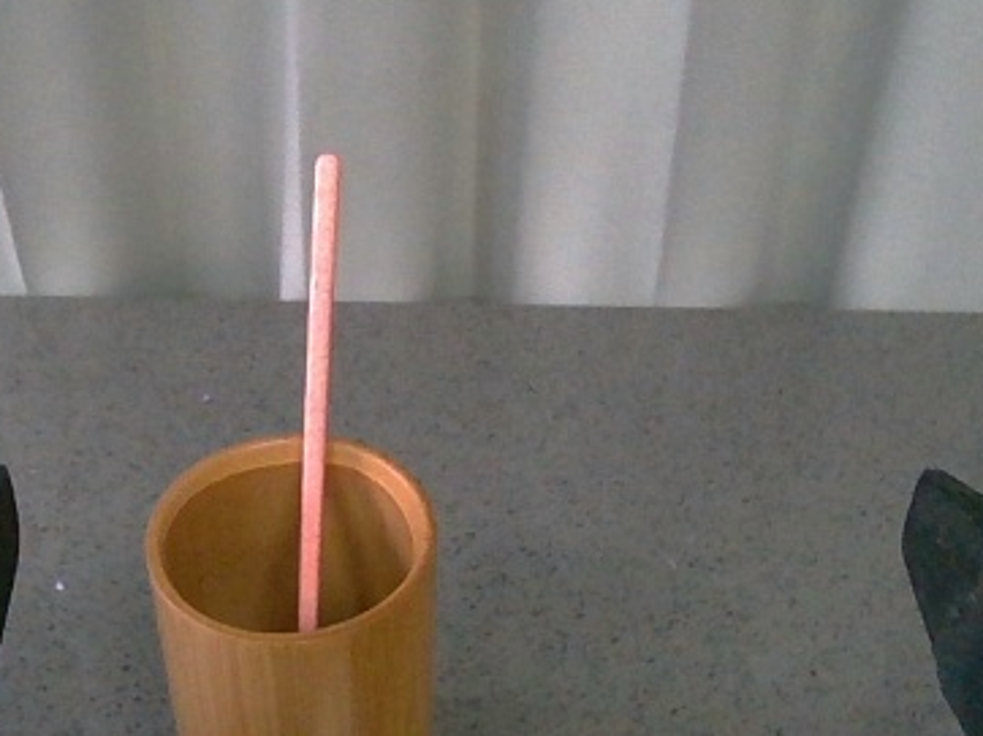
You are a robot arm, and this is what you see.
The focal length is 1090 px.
Query: Suppose the brown holder @ column 305, row 729 gets flicked horizontally so it crosses the whole picture before leaving. Does it go right or left?
Result: Right.
Query: To centre the brown holder @ column 305, row 729 by extending the frame, which side should I extend, right or left?
Result: Left.
